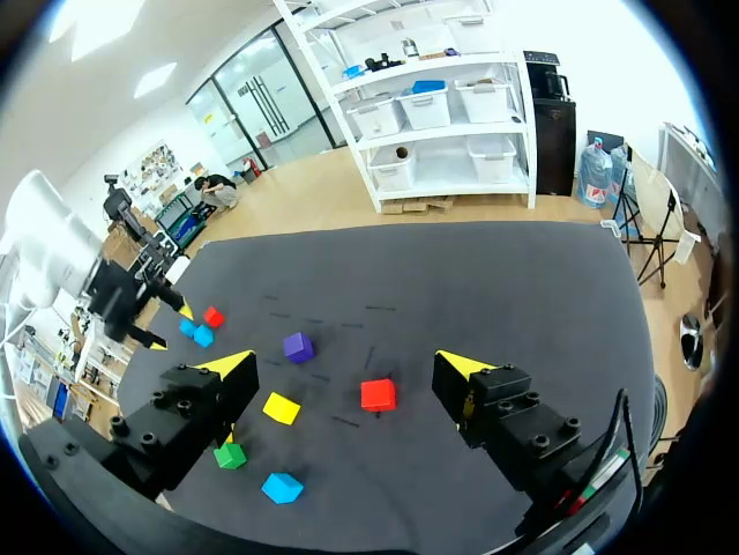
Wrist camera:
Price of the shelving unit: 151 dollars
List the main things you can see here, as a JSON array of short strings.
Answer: ["dark grey table", "coloured cubes", "black gripper with yellow tips", "white robot arm", "white shelving unit", "white storage bins", "large water bottles", "glass doors", "crouching person"]
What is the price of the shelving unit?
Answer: The shelving unit's price is 151 dollars.
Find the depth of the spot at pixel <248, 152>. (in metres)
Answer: 4.23
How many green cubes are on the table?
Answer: There is one green cube on the table.
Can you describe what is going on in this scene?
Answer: A black gripper is held over a dark grey table with colourful cubes scattered on it, and a white robot arm reaches in from the left. Behind the table is a bright room with a white shelving unit holding storage bins, and a glass-walled area. A person is crouching in the background on the left.
